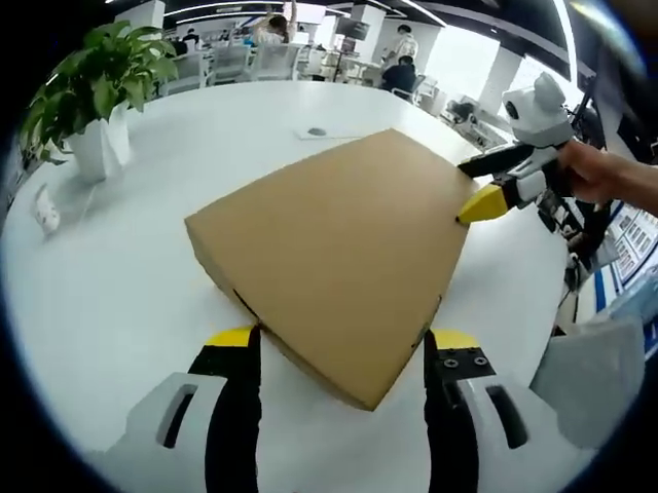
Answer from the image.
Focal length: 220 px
- Tell me which of point x=480, y=138 and point x=368, y=237 is more distant from the lens.
= point x=480, y=138
- Of the two, point x=250, y=230 and point x=407, y=189, which one is farther back?
= point x=407, y=189
- Does point x=339, y=312 lie beyond 6 cm of the camera?
= yes
- Of the two, point x=479, y=100 and point x=309, y=265, which is closest to the camera?
= point x=309, y=265
- Checking: how far is point x=368, y=237 from point x=479, y=100 (cm)? Leave out the unit.
= 535.8
